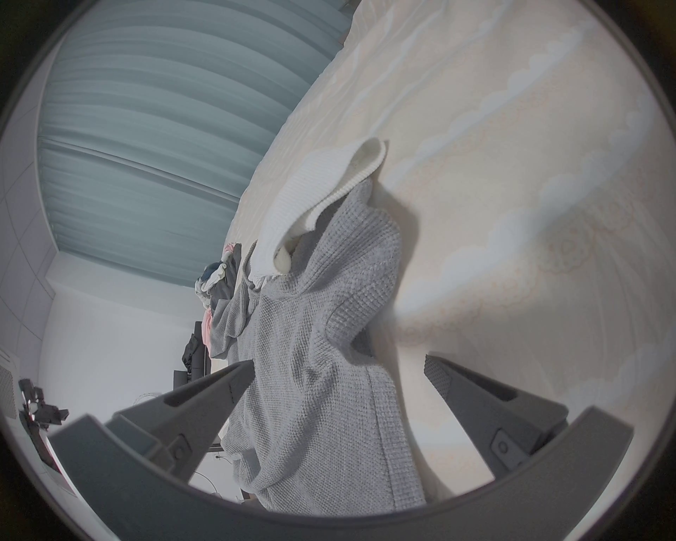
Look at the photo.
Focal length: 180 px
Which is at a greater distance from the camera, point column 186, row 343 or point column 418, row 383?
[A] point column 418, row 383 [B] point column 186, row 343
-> [B] point column 186, row 343
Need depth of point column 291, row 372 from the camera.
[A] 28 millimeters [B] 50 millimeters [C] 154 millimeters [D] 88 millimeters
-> [C] 154 millimeters
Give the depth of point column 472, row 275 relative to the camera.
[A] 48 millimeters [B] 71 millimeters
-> [B] 71 millimeters
